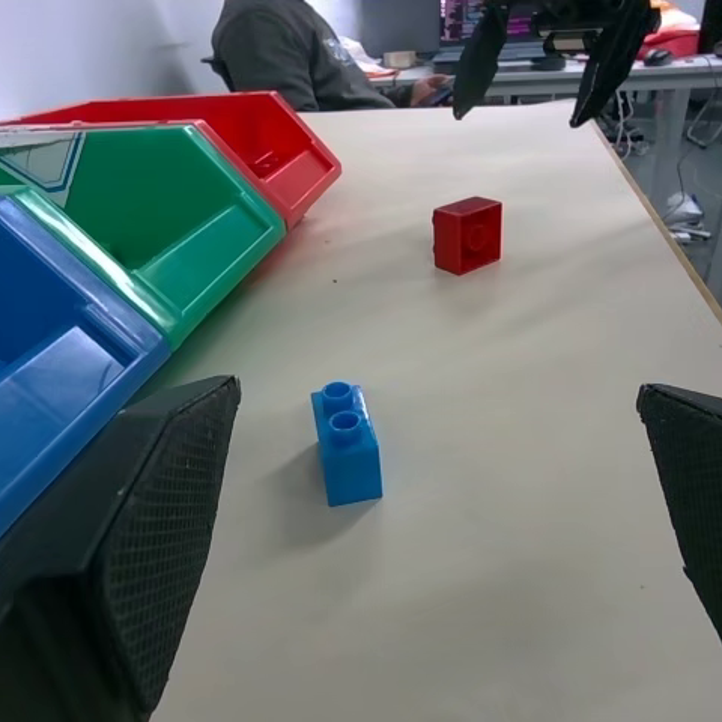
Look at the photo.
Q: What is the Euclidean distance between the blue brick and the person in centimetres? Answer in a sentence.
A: distance from the blue brick to the person is roughly 105.9 centimeters
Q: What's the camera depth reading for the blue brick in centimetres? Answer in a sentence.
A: The depth of the blue brick is 16.7 centimeters.
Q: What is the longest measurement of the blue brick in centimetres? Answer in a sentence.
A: Judging from the image, the blue brick is about 3.8 centimeters long.
